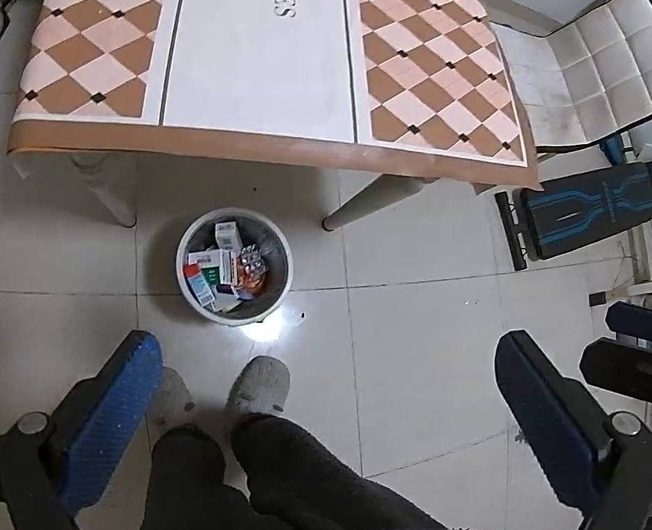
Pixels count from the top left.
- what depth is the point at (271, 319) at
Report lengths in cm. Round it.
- about 114cm
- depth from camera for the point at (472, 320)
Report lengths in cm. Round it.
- about 137cm
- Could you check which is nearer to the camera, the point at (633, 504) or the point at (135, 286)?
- the point at (633, 504)
